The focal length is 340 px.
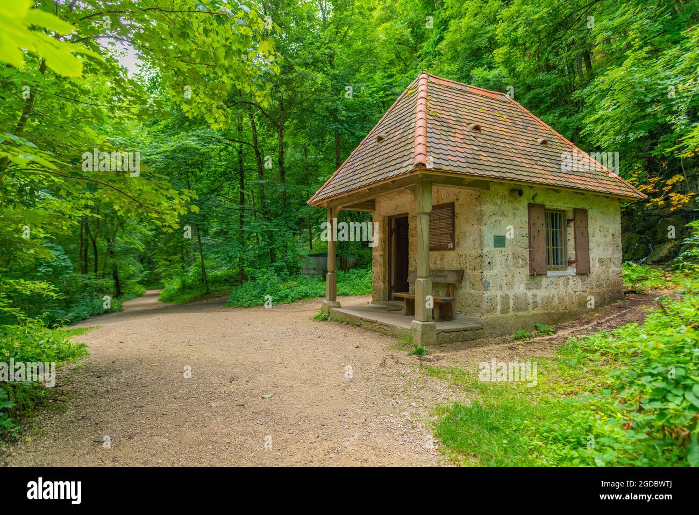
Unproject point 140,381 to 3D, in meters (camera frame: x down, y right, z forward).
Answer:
(1.74, -2.93, 4.80)

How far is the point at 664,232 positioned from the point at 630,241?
107 cm

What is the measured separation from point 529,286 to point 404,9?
2214 centimetres

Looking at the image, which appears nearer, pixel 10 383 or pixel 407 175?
pixel 10 383

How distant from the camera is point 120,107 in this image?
4.47m

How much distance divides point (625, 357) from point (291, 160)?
1805 cm

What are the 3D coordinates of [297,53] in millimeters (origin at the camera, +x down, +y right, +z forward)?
(-8970, -2284, 15047)

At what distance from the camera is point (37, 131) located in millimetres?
3729

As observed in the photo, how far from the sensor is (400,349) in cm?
633

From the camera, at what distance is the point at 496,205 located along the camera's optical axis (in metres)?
7.25

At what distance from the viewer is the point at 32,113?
3924 millimetres

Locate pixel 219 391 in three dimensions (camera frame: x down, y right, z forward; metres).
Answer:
(1.76, -1.71, 4.50)

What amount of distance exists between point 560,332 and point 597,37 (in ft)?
31.3

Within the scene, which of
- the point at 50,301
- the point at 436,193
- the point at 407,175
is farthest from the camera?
the point at 50,301

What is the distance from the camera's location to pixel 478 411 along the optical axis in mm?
3635

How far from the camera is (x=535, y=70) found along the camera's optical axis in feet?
46.7

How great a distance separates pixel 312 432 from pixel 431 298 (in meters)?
3.66

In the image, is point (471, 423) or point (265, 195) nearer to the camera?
point (471, 423)

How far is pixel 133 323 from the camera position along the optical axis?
32.6ft

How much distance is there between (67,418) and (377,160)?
6954 mm

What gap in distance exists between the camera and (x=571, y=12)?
461 inches

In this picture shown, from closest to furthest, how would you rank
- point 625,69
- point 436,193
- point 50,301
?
1. point 436,193
2. point 625,69
3. point 50,301
